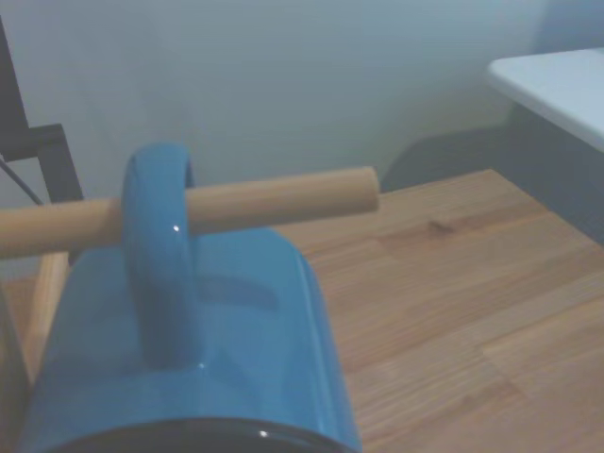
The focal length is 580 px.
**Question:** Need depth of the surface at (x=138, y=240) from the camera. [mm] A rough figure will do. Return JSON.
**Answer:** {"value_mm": 102}

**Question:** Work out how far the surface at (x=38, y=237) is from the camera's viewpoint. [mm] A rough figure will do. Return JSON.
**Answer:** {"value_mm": 110}

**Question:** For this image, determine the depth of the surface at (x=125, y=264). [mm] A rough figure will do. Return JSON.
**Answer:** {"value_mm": 104}

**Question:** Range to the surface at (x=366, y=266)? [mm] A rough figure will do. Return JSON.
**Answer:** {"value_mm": 449}

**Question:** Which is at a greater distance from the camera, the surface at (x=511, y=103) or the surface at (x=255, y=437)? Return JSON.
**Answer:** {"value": "surface at (x=511, y=103)"}

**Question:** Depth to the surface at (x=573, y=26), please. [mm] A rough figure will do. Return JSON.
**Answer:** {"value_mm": 967}

